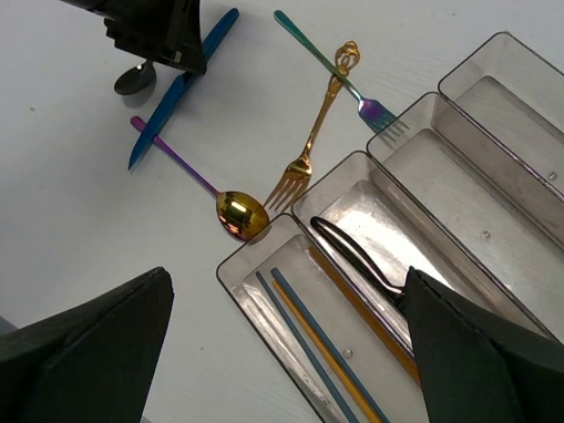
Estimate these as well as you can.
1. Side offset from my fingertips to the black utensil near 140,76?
Left by 17.8 cm.
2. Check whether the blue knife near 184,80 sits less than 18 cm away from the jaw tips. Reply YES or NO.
NO.
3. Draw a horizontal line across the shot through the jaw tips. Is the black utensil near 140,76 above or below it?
Above.
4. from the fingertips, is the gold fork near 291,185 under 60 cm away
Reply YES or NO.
YES.
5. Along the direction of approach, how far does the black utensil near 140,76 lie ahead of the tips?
34.6 cm.
